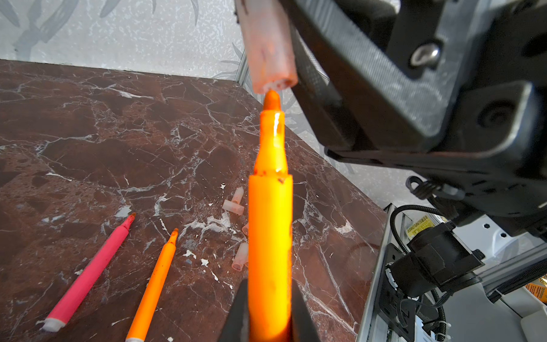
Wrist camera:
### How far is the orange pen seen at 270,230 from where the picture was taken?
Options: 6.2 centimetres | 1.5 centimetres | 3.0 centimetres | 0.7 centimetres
6.2 centimetres

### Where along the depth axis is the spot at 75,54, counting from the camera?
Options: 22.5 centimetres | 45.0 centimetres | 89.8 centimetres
45.0 centimetres

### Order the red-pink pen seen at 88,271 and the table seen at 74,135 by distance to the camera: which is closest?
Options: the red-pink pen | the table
the red-pink pen

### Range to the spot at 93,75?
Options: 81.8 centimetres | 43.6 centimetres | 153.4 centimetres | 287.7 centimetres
43.6 centimetres

